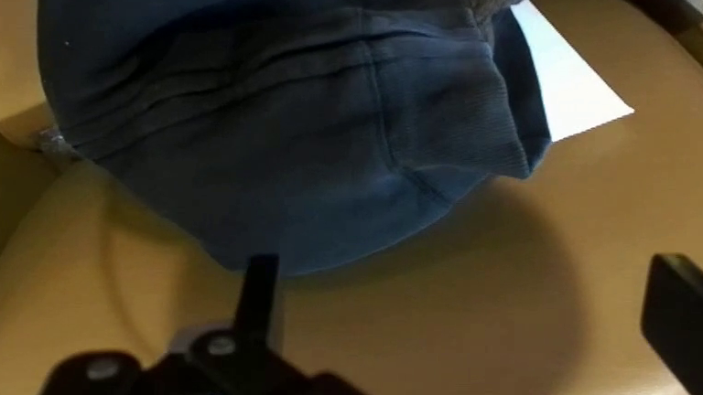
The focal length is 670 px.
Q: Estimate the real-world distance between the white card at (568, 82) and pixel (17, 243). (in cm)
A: That's roughly 45.3 centimetres.
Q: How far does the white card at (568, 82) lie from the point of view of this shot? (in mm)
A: Estimated at 424 millimetres.
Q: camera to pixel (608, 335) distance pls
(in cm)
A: Around 35.5 centimetres.
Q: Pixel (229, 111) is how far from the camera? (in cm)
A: Approximately 36.7 centimetres.
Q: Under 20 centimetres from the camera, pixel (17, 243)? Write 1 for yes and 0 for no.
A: 0
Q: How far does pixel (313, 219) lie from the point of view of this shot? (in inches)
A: Maybe 14.5 inches.
